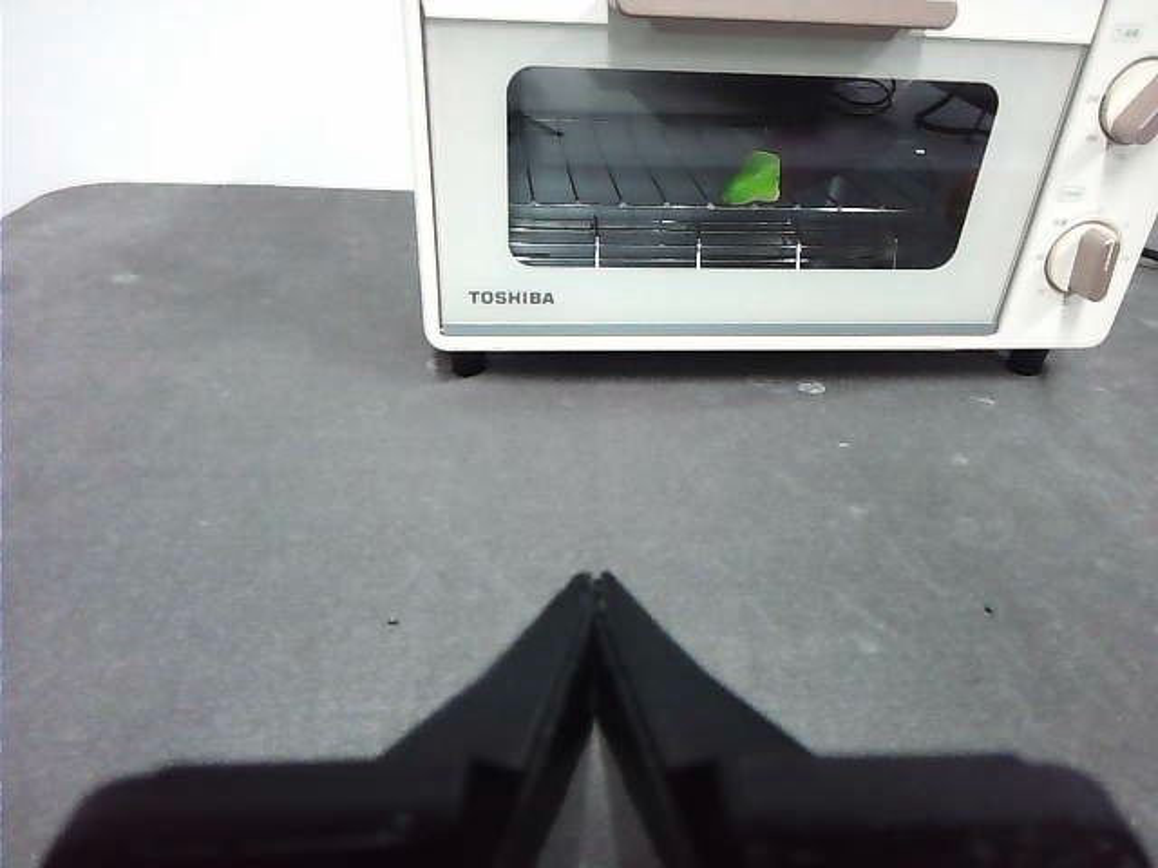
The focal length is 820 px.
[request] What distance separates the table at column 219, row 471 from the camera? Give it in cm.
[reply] 36.1 centimetres
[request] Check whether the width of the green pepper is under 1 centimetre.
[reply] No
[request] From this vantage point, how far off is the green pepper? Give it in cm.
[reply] 38.5 centimetres
